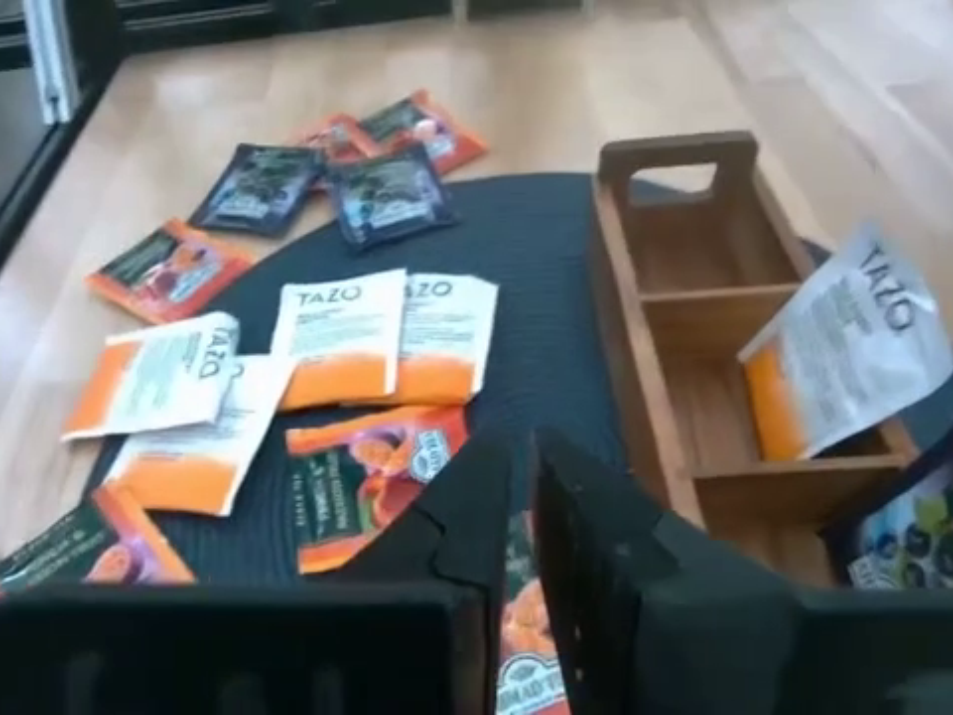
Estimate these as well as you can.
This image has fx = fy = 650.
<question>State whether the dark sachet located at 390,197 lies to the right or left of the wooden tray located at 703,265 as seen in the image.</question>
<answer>left</answer>
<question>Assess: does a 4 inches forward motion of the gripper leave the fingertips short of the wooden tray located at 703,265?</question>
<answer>yes</answer>
